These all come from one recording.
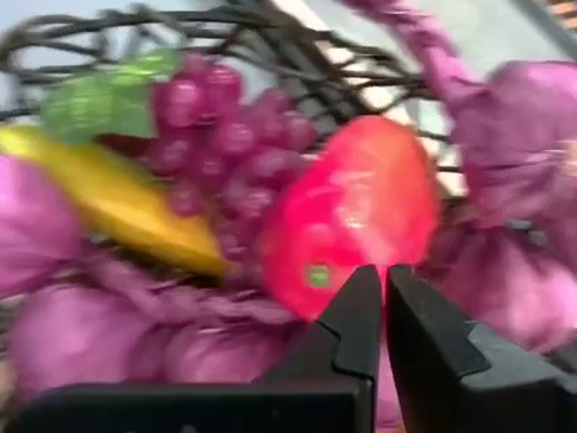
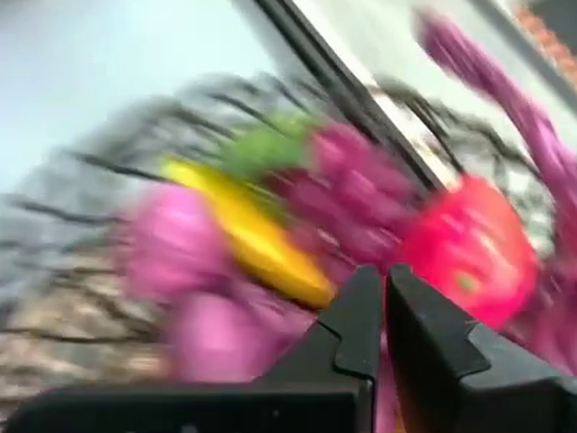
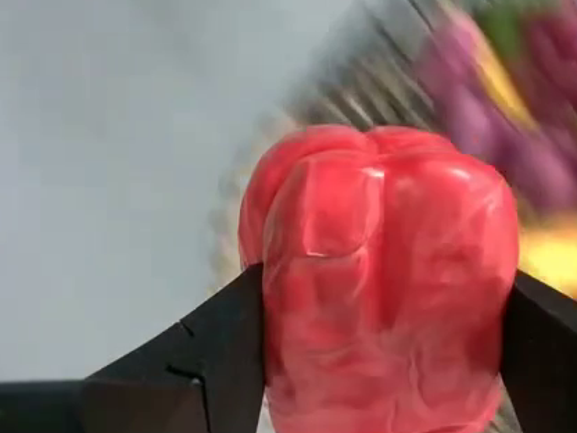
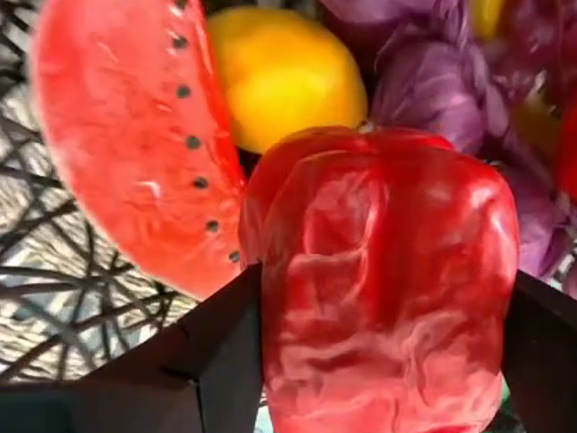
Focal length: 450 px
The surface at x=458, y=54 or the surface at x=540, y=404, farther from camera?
The surface at x=458, y=54.
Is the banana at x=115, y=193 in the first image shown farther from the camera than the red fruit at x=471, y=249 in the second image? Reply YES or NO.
YES.
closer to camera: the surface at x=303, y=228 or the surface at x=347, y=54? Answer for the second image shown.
The surface at x=303, y=228.
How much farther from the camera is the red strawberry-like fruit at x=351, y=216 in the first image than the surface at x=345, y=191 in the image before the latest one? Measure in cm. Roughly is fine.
5 cm.
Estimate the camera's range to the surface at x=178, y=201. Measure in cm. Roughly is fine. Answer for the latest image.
About 18 cm.
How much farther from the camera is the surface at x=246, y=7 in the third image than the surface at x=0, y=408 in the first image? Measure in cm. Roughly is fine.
17 cm.
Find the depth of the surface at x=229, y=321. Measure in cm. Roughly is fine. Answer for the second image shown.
About 18 cm.
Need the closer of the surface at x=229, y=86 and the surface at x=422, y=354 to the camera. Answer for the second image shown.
The surface at x=422, y=354.
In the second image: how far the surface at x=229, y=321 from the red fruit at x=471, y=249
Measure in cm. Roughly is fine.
About 10 cm.
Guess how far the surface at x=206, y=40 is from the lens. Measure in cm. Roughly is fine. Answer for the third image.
About 41 cm.
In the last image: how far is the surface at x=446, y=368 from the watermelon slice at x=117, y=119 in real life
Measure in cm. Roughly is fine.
About 13 cm.
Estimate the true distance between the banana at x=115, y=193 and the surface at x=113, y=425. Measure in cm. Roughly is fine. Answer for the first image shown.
About 15 cm.
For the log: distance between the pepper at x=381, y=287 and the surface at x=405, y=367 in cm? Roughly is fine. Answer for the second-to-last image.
About 2 cm.
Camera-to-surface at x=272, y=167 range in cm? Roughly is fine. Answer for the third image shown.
About 11 cm.
